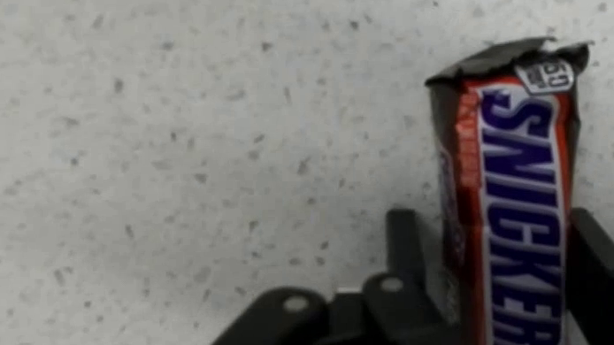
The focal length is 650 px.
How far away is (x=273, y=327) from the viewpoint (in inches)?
4.39

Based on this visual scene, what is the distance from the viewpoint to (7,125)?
16.1cm

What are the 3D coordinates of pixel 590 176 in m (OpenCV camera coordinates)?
(0.074, 0.001, 0.163)

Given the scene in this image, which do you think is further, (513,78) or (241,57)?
(241,57)

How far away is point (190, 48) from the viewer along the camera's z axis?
0.156 metres

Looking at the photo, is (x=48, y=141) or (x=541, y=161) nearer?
(x=541, y=161)

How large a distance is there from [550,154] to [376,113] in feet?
0.142

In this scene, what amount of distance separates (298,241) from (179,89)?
4.8 cm

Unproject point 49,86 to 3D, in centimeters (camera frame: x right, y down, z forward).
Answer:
(-6.0, -2.0, 15.8)

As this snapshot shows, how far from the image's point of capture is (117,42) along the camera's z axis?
15.6 centimetres

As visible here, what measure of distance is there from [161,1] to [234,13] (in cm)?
1.7

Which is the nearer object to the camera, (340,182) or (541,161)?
(541,161)

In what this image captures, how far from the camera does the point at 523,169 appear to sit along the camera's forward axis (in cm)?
13.9

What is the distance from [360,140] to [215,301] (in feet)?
0.188

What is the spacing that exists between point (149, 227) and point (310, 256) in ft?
0.135

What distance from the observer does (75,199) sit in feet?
0.544

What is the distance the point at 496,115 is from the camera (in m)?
0.135

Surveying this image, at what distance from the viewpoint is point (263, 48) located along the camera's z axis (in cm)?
15.5

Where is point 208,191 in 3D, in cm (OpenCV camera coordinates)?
(-2.4, 0.5, 16.5)

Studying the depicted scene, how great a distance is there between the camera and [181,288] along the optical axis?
0.564ft
